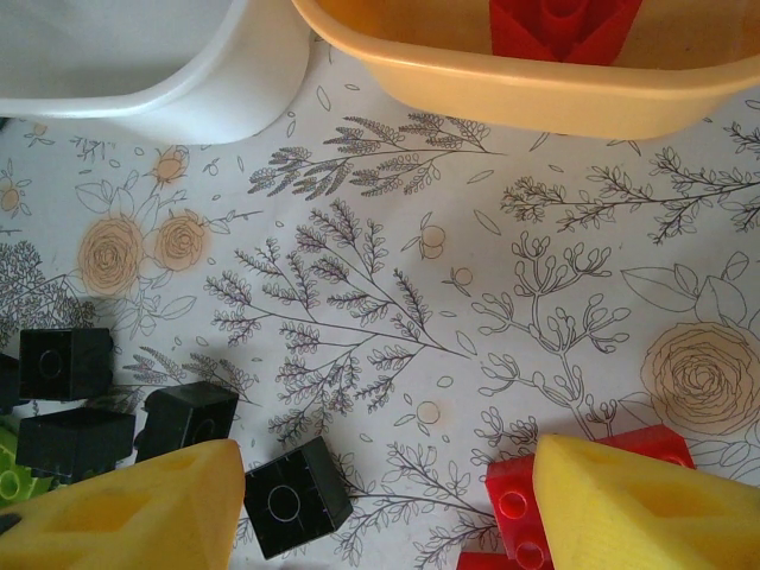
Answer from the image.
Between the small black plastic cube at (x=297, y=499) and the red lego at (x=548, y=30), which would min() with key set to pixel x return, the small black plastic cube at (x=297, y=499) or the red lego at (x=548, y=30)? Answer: the small black plastic cube
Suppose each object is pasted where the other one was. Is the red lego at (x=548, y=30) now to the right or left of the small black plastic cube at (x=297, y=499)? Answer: left
